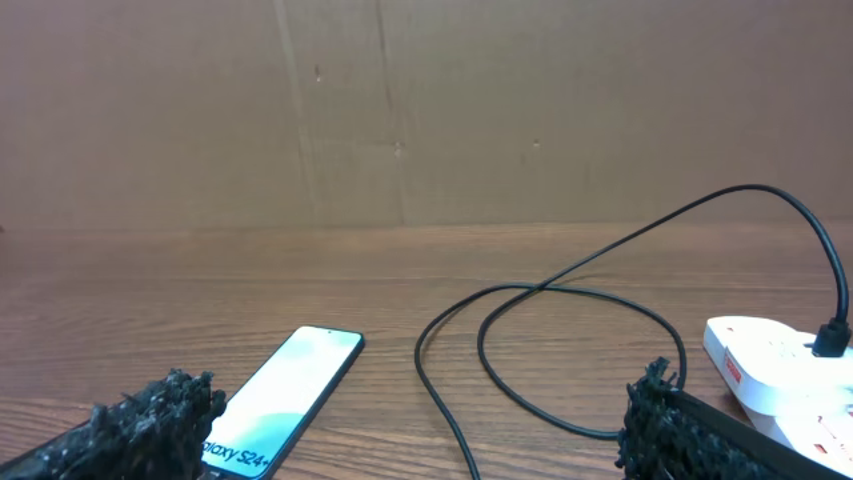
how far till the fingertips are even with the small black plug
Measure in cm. About 13.9 centimetres.
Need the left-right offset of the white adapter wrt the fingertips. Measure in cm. 22.0 centimetres right.
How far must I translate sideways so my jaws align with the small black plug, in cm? 24.4 centimetres right.
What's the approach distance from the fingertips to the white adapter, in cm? About 12.6 centimetres.
